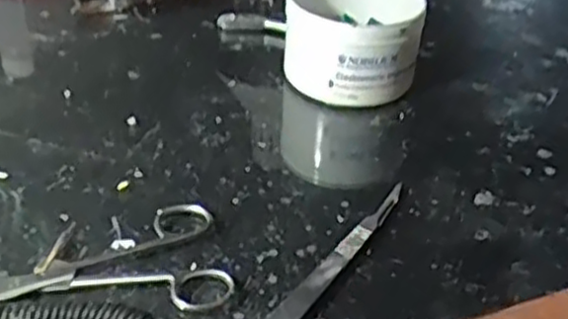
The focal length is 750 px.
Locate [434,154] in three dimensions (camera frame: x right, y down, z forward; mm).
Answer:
(93, -3, 460)

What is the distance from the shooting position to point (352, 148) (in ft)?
1.648

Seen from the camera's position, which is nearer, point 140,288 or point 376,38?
point 140,288

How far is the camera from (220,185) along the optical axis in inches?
16.68

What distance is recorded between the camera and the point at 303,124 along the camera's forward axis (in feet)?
1.704

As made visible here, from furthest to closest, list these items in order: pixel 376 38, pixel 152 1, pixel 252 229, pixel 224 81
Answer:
pixel 152 1
pixel 224 81
pixel 376 38
pixel 252 229

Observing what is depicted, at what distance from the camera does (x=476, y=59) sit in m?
0.574

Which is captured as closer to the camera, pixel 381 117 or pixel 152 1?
pixel 381 117

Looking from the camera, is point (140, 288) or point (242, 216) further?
point (242, 216)

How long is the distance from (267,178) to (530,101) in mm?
204

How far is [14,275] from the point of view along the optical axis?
359mm

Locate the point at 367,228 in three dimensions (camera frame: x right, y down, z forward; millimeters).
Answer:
(44, 36, 389)

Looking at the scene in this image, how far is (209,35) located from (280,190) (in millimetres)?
204

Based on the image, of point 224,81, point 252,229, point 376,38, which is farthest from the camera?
point 224,81

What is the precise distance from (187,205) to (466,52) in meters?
0.288

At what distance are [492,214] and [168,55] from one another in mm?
266

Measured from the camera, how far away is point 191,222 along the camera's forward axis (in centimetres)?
39.4

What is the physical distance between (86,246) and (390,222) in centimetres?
15.7

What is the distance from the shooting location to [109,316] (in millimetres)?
327

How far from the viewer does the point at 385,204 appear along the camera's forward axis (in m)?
0.409

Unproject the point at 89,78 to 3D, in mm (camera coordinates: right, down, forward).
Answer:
(-131, -55, 512)

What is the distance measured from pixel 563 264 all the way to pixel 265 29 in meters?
0.295

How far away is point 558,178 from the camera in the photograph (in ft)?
1.434
